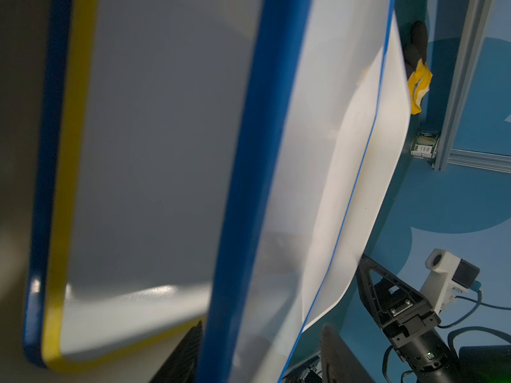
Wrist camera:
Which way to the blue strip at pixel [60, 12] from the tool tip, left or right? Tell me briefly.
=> The blue strip at pixel [60, 12]? left.
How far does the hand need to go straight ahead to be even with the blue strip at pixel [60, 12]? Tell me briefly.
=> Approximately 36 mm.
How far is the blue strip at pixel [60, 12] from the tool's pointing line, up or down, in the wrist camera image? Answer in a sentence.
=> Moving 110 mm up aligns it.
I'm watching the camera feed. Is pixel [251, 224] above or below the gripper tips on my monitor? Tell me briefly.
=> Pixel [251, 224] appears above the gripper tips in the image.
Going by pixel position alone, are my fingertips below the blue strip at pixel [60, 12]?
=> Yes.
